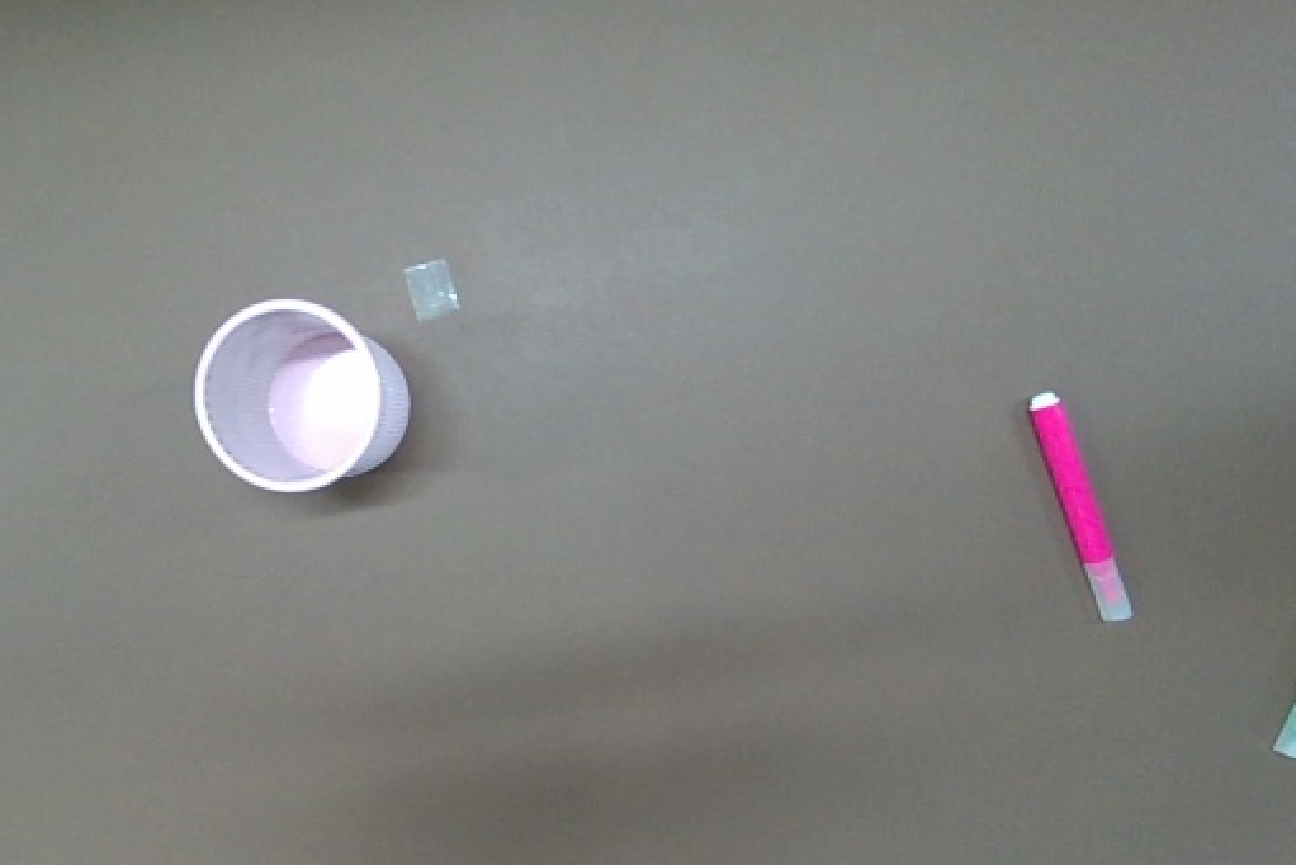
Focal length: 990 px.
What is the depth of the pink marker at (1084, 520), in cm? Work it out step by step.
Physical size ≈ 13.3 cm
Opposite edges: (1041, 394), (1119, 619)
Size in the image = √((1119 - 1041)² + (619 - 394)²) = 238 px
Distance = focal length · physical size / size in the image = 990 · 13.3 / 238 = 55.3 cm
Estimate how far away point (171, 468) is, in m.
0.562
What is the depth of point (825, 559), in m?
0.545
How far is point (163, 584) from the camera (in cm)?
57.2
